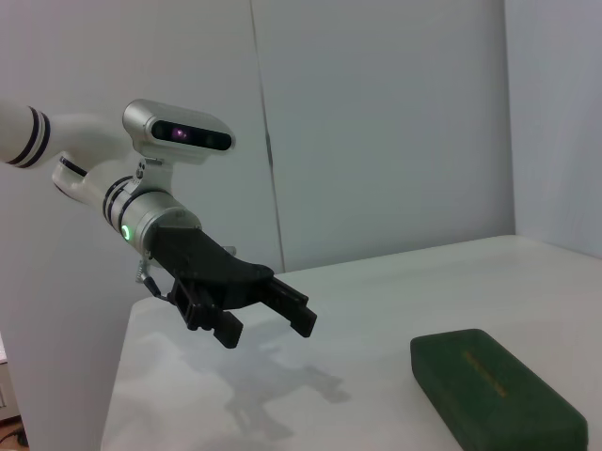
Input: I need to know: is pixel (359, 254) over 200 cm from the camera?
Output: No
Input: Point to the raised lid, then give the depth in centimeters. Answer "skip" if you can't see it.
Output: skip
